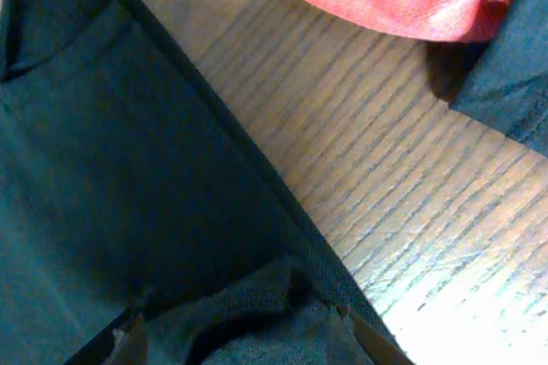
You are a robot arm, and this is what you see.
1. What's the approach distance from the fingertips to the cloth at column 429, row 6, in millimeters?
25 millimeters
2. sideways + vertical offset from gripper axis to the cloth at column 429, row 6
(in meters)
0.043 meters right, then 0.072 meters up
